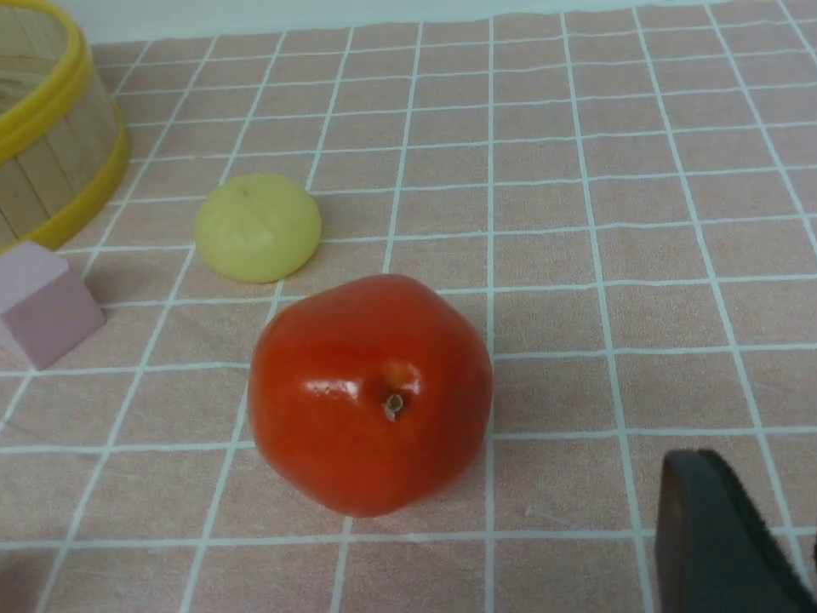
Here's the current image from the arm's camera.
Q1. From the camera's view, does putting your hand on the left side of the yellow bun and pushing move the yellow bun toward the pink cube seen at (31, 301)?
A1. no

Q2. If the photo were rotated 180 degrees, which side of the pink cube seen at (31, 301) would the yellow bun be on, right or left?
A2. left

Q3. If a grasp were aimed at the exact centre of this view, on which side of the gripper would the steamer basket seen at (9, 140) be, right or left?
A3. left

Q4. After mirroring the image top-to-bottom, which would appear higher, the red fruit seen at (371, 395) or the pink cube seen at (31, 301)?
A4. the red fruit

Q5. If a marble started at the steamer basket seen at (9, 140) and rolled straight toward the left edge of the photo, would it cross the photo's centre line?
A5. no

